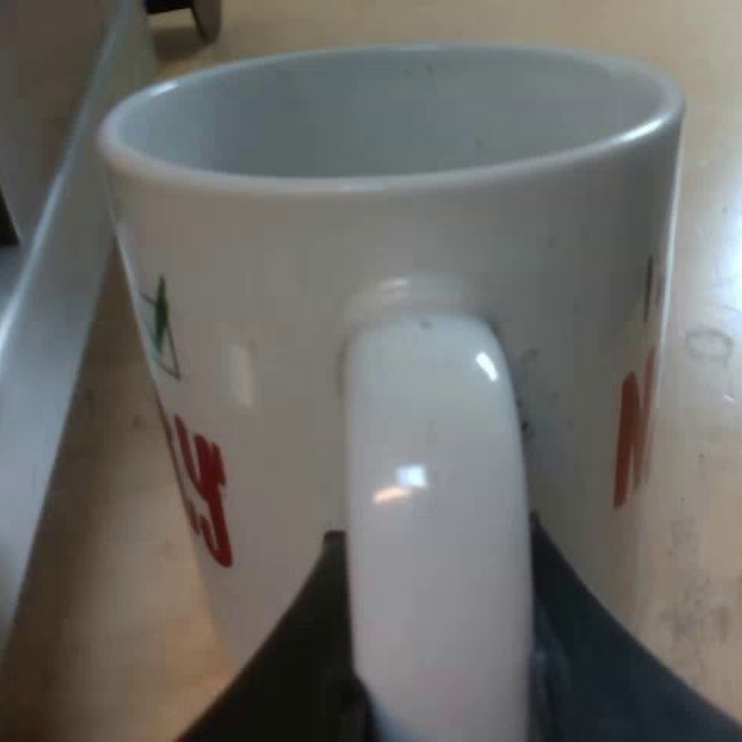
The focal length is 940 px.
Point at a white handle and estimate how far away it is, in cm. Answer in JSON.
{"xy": [438, 529], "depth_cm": 8.4}
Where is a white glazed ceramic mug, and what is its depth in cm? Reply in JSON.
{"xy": [398, 254], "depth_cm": 10.9}
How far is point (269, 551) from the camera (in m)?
0.138
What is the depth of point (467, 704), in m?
0.081
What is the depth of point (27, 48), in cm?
21.4
